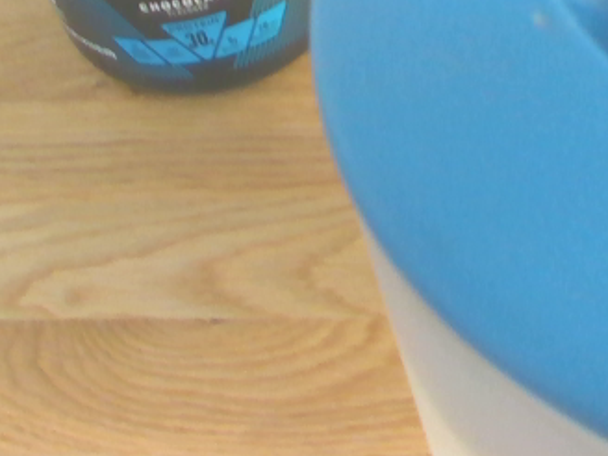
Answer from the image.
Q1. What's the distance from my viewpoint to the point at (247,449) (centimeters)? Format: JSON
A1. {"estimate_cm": 39.7}

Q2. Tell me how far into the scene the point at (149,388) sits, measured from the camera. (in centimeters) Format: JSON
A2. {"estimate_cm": 41.8}

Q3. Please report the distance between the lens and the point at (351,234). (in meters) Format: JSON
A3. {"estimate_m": 0.440}

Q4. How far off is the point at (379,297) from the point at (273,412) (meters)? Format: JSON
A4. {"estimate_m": 0.059}

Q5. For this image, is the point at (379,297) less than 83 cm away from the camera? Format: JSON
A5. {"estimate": true}

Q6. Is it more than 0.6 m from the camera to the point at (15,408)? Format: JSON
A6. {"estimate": false}

